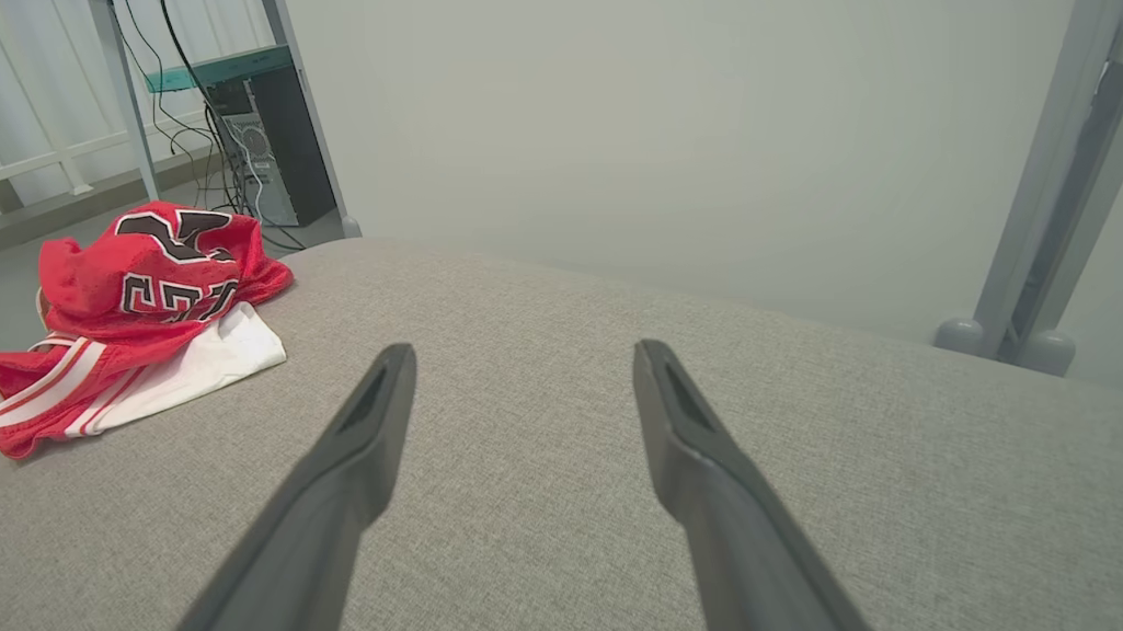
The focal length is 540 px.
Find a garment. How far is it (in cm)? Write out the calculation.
Position in the image: (140, 293)
Opposite edges: (89, 245), (153, 410)
Apparent size = sqrt((153 - 89)^2 + (410 - 245)^2) = 177 px
True size: about 12.3 cm
Distance from the camera = focal length * true size / apparent size = 540 * 12.3 / 177 = 37.5 cm
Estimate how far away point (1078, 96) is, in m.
0.42
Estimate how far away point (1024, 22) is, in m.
0.42
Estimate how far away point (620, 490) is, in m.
0.25
